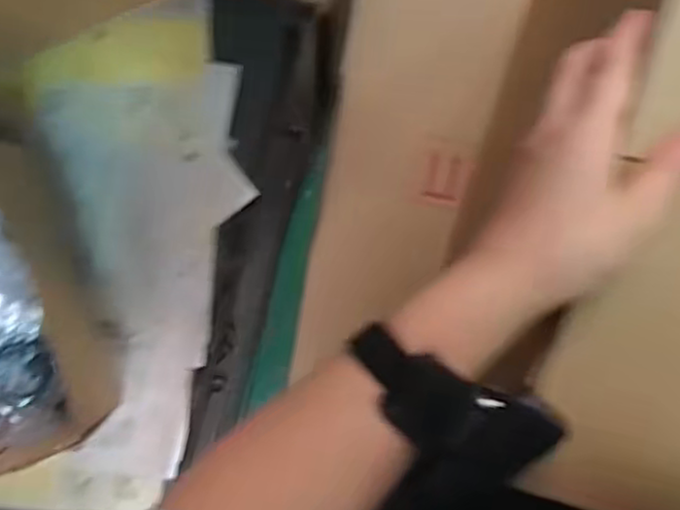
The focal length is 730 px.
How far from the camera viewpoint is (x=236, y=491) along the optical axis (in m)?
0.315

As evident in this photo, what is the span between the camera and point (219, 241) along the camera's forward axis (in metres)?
0.498

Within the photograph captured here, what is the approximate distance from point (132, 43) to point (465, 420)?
0.340 meters

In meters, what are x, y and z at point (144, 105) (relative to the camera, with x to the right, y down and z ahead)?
(-0.137, -0.101, 0.490)

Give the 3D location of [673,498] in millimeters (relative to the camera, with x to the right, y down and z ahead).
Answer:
(171, 129, 402)

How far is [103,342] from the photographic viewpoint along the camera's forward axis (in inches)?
19.12

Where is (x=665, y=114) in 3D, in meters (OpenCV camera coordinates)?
(0.144, -0.063, 0.354)

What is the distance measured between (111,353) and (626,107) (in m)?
0.346

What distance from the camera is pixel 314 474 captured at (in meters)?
0.316

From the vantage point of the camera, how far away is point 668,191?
0.347 meters

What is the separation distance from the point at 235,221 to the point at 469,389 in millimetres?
222

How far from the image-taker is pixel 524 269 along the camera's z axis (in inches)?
13.20

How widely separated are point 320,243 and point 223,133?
0.229 metres

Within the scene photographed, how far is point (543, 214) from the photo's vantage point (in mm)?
346

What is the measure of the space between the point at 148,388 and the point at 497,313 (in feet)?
0.915

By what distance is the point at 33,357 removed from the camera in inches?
19.25

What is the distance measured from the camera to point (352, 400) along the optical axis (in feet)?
1.060
